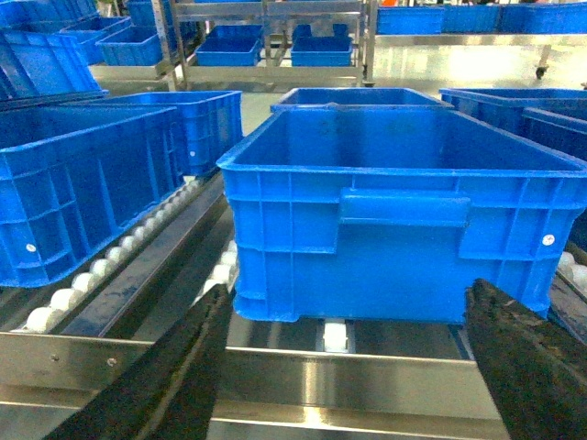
The distance from the camera to the point at (412,365) comes out to 30 cm.
Subtracting the depth of the point at (458,246) from that of the point at (66,284) gives 14 cm.
In the depth comparison of the point at (22,206) and the point at (538,230), the closer one is the point at (538,230).
